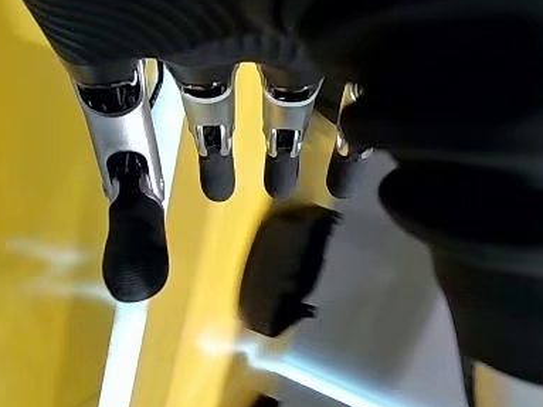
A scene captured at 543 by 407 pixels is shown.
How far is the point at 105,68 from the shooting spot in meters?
0.096

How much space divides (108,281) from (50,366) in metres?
0.716

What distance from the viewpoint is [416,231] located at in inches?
2.66

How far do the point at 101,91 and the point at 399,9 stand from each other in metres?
0.072

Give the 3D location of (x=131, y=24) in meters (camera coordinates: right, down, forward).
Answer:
(-0.024, -0.030, 0.081)

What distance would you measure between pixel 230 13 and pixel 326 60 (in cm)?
1.8

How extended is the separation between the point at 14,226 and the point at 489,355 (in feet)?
2.010

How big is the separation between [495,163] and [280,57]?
1.74 inches

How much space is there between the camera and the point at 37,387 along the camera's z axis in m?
0.666

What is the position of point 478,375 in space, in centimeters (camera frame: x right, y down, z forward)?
(3.3, 2.7, 6.9)

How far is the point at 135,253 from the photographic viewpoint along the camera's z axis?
0.327ft

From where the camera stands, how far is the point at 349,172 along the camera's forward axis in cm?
18.2

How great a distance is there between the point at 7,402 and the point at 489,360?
75.1 cm

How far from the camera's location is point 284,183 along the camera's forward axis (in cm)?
18.7

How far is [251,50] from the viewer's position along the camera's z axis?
0.084 m

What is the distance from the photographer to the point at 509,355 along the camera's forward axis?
0.207 feet

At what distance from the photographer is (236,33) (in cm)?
7.9

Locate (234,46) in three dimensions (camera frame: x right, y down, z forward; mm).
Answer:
(-7, -27, 83)
